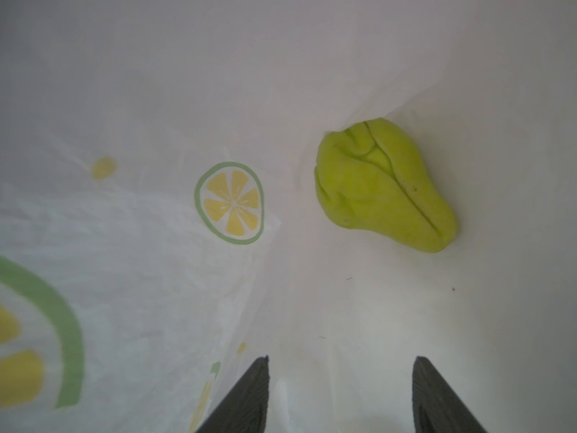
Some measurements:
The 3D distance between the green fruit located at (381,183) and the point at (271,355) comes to 236mm.
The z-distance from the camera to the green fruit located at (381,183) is 113mm.
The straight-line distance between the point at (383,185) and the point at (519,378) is 95mm.
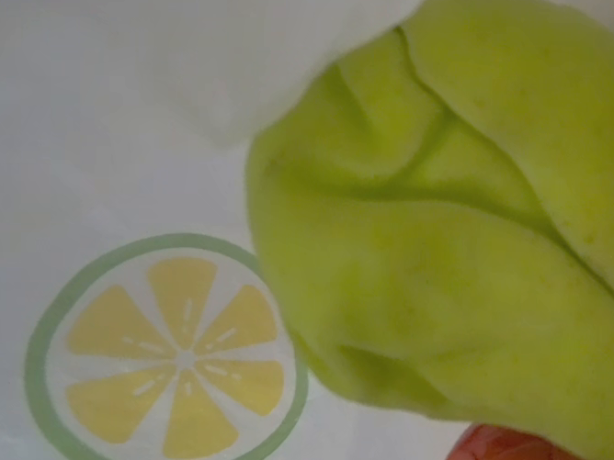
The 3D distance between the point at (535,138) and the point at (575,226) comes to 11mm.
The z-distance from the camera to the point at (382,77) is 77mm.
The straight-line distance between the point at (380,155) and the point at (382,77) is 9mm.
